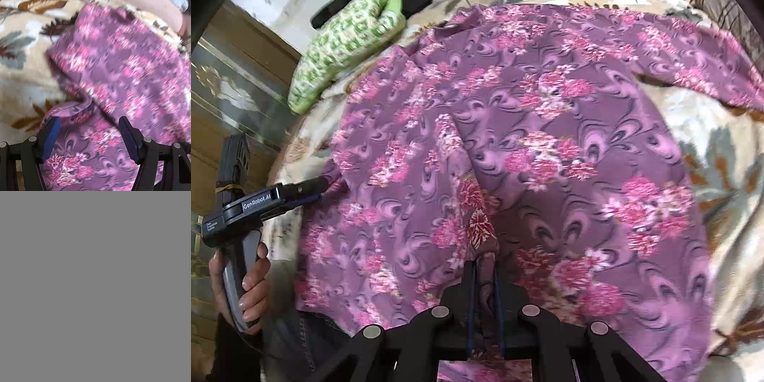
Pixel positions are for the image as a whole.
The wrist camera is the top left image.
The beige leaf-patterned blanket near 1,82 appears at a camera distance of 12 cm.
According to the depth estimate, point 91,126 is 15 cm from the camera.
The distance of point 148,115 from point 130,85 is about 8 cm.
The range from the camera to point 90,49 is 19 cm.
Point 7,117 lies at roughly 11 cm from the camera.
